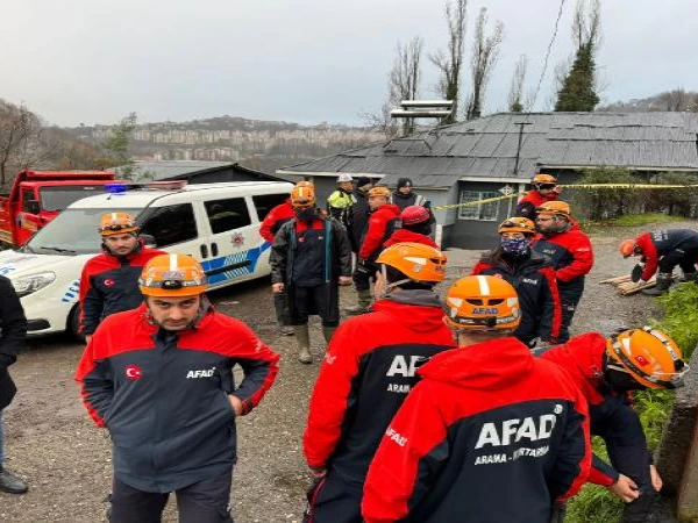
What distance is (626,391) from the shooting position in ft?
7.82

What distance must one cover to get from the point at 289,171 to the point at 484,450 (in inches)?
929

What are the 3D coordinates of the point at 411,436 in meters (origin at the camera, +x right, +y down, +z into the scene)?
(0.20, 0.57, 1.75)

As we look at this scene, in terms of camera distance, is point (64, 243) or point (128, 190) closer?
point (64, 243)

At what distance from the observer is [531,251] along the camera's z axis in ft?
14.1

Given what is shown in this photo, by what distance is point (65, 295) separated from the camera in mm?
6060

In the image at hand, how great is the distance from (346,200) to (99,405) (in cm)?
754

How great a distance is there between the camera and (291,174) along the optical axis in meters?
24.8

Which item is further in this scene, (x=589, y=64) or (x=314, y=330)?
(x=589, y=64)

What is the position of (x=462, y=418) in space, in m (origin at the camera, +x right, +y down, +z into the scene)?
(0.36, 0.51, 1.73)

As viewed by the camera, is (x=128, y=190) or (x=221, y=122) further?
(x=221, y=122)

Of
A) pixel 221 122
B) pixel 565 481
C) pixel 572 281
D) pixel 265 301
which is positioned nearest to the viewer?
pixel 565 481

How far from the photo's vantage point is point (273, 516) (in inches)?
134

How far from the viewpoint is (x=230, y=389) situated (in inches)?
98.7

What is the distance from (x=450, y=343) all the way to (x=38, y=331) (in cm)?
538

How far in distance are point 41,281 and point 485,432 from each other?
18.8 ft

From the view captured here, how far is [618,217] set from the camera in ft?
53.2

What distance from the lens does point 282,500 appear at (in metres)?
3.58

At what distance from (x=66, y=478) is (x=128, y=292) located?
138 centimetres

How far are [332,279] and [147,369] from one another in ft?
11.4

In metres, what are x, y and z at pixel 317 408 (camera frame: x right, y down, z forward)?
(-0.14, 0.64, 2.31)

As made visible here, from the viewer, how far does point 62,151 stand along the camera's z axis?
27.4 metres

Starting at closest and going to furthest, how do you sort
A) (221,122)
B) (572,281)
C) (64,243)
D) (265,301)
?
(572,281)
(64,243)
(265,301)
(221,122)
